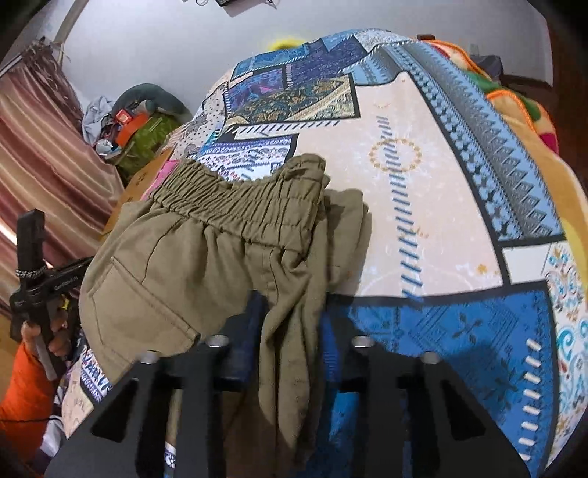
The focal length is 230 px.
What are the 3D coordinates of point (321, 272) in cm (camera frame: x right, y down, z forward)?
(1.9, 1.6, 12.5)

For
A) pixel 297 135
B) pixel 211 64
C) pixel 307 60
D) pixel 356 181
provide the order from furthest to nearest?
pixel 211 64
pixel 307 60
pixel 297 135
pixel 356 181

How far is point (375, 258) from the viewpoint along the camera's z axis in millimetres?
142

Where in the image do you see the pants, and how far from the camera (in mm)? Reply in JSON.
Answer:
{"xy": [191, 265], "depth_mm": 144}

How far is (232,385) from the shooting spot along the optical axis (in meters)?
0.062

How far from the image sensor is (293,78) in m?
0.449

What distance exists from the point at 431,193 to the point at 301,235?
11.4 cm

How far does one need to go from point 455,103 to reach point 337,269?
24.7 centimetres

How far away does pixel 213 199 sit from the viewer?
183mm

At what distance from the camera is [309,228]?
14.0 centimetres

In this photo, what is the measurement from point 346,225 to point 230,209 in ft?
0.287

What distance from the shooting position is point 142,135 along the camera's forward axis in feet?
3.896

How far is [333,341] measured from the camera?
8.0 cm

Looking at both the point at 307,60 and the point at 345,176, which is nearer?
the point at 345,176

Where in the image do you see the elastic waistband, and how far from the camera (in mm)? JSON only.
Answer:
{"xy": [235, 206], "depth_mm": 171}

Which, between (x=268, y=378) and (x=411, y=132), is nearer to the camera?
(x=268, y=378)

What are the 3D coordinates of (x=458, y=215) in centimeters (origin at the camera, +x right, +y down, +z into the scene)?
(12.6, -2.1, 13.1)

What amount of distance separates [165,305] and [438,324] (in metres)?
0.170

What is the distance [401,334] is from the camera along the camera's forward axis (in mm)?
106
